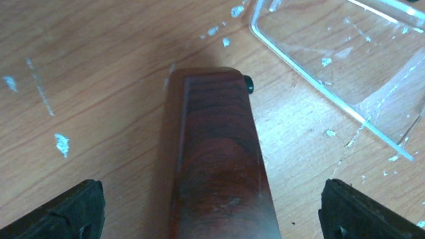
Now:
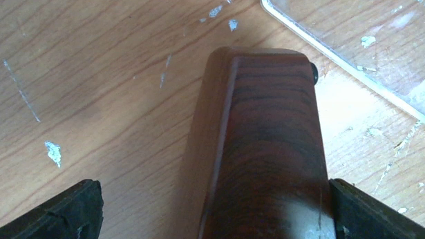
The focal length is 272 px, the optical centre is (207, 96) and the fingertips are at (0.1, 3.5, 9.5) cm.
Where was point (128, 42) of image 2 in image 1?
[140, 51]
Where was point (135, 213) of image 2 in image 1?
[131, 201]
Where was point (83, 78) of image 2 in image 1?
[98, 78]
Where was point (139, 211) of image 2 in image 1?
[135, 199]
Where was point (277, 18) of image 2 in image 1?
[261, 40]
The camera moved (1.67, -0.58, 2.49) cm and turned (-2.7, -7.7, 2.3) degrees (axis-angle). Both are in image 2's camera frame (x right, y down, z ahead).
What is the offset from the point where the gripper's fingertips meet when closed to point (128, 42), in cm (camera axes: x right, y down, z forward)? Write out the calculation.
Match in image 1: (140, 51)
Lens distortion: small
With the camera's turn undone = (140, 51) rotated by (2.7, 7.7, -2.3) degrees = (175, 41)
Disparity in x = 175 - 128 = 47 px
Pixels from centre = 175 - 207 = -32 px
Depth = (focal length × move right - pixels from centre × move ahead) / disparity = (272 × 1.67 - (-32) × 2.49) / 47 = (454.24 - (-79.68)) / 47 = 533.92 / 47 = 11.4 cm
Right of the camera = (x - centre x) × depth / focal length = (128 - 207) × 11.4 / 272 = -3.3 cm
Down from the camera = (y - centre y) × depth / focal length = (42 - 96) × 11.4 / 272 = -2.3 cm
From the fingertips = (right, down, depth) - fingertips = (-3.3, -2.3, 11.4) - (0.1, 3.5, 9.5) = (-3.4, -5.8, 1.9) cm
Between the fingers? no
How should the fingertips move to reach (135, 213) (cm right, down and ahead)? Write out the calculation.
Match in image 1: (131, 201)
Lens distortion: small
With the camera's turn undone = (131, 201) rotated by (2.7, 7.7, -2.3) degrees = (174, 186)
Disparity in x = 174 - 135 = 39 px
Pixels from centre = 174 - 207 = -33 px
Depth = (focal length × move right - pixels from centre × move ahead) / disparity = (272 × 1.67 - (-33) × 2.49) / 39 = (454.24 - (-82.17)) / 39 = 536.41 / 39 = 13.8 cm
Right of the camera = (x - centre x) × depth / focal length = (135 - 207) × 13.8 / 272 = -3.7 cm
Down from the camera = (y - centre y) × depth / focal length = (213 - 96) × 13.8 / 272 = 5.9 cm
From the fingertips = (right, down, depth) - fingertips = (-3.7, 5.9, 13.8) - (0.1, 3.5, 9.5) = (-3.8, 2.4, 4.3) cm
Between the fingers? no
